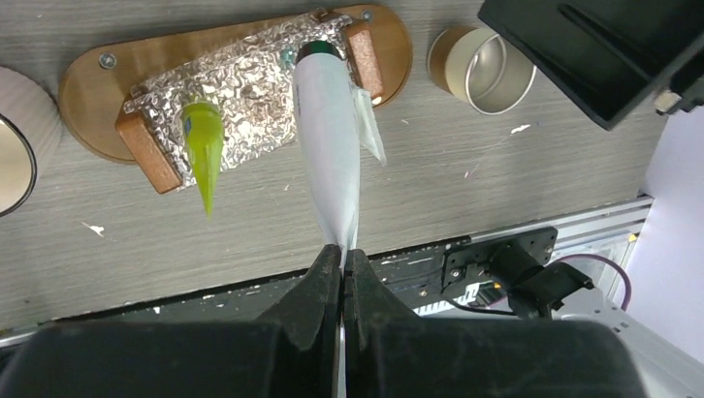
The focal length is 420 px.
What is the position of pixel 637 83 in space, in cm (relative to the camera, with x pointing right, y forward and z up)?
(11.1, 16.2, 4.5)

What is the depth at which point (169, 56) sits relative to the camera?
33.6 centimetres

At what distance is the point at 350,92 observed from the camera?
19.3 centimetres

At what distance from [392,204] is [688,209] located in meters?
0.51

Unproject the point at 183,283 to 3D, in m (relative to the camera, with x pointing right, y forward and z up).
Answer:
(-0.191, 0.471, -0.096)

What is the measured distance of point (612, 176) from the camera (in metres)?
0.66

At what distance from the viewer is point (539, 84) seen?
51.9 cm

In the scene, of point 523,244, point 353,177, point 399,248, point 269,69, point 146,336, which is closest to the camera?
point 146,336

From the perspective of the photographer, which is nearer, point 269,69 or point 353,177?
point 353,177

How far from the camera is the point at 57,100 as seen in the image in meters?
0.34

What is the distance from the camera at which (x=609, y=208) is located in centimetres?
69.0

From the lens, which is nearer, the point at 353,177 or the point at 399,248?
the point at 353,177

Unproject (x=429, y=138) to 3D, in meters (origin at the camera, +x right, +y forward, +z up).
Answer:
(0.091, 0.498, 0.071)

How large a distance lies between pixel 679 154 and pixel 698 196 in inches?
2.78

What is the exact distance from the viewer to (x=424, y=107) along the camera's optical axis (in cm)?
47.6

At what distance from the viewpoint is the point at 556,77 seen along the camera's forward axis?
18.0 centimetres

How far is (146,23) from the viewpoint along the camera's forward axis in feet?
1.13

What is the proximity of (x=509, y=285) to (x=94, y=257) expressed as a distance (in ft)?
1.67

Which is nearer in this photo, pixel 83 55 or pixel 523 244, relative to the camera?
pixel 83 55

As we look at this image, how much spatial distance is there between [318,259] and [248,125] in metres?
0.21

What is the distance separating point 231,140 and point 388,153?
0.22 m

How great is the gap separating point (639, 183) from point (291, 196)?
1.916 feet

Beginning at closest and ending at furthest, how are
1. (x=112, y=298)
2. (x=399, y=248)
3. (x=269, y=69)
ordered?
1. (x=269, y=69)
2. (x=112, y=298)
3. (x=399, y=248)
